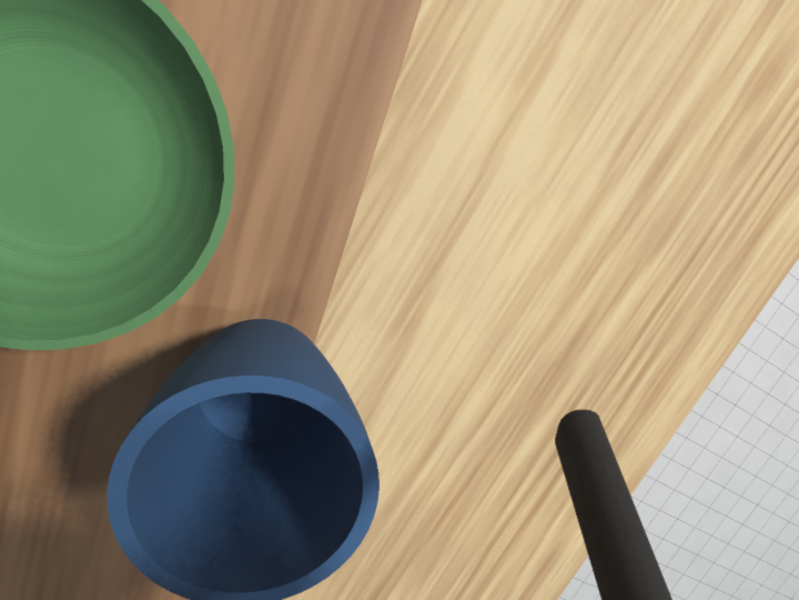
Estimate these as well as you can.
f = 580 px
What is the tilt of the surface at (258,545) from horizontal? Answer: 86°
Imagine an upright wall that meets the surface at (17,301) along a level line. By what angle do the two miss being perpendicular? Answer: 52°
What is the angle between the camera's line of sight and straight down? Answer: 19°
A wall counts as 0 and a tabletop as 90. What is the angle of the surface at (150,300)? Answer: 27°
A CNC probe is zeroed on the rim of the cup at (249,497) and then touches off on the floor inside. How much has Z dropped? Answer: 6.5 centimetres
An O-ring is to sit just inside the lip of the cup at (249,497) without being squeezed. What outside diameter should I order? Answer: 5.8 centimetres
